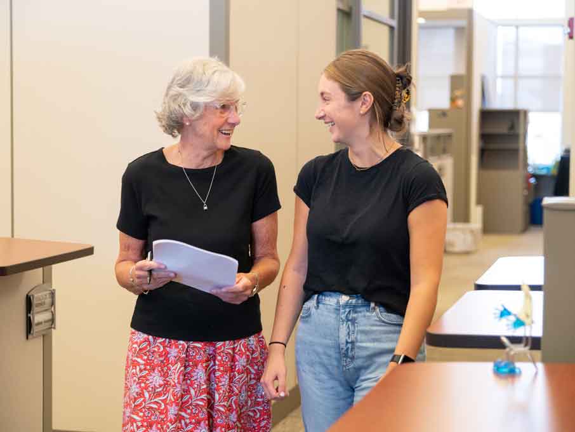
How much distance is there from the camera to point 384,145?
2.21 meters

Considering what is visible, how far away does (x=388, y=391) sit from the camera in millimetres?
1619

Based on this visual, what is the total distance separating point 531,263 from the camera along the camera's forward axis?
3.38m

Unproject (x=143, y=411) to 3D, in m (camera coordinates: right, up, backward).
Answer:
(-0.38, -0.51, -2.36)

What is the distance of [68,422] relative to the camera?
3.90 m

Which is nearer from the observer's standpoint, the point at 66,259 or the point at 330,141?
the point at 66,259

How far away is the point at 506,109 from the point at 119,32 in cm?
1094

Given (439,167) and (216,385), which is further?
(439,167)

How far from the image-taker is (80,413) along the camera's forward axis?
388cm

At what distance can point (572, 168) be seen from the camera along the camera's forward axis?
585 centimetres

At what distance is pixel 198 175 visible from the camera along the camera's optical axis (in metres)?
2.40

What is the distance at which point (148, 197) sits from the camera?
2.40 metres

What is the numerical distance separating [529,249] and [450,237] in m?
1.11

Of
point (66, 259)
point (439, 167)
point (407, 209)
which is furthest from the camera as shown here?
point (439, 167)

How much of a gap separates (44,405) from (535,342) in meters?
1.55

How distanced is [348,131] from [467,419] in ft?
3.00

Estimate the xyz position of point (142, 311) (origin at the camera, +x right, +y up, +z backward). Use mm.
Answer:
(-385, -254, -2408)

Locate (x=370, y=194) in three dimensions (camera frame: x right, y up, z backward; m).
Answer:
(0.20, 0.05, -2.17)

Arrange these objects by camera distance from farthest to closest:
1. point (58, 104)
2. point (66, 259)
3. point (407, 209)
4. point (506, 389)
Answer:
point (58, 104) > point (66, 259) > point (407, 209) > point (506, 389)

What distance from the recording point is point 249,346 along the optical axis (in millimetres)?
2408

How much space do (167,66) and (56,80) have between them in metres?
0.51

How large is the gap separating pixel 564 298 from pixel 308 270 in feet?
2.05

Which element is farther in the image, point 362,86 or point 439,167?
point 439,167
